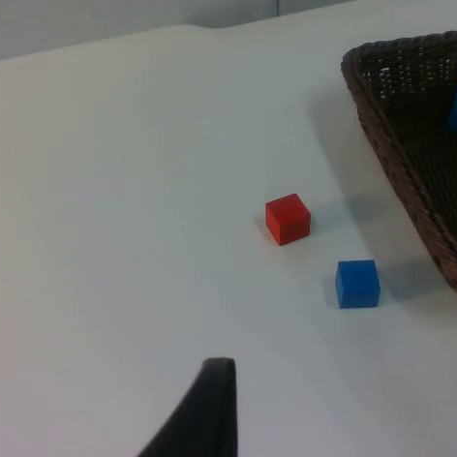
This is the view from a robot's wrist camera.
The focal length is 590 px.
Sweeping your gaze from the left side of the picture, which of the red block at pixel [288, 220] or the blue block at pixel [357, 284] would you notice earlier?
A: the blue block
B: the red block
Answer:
B
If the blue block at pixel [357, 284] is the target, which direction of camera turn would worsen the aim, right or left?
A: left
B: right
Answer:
A
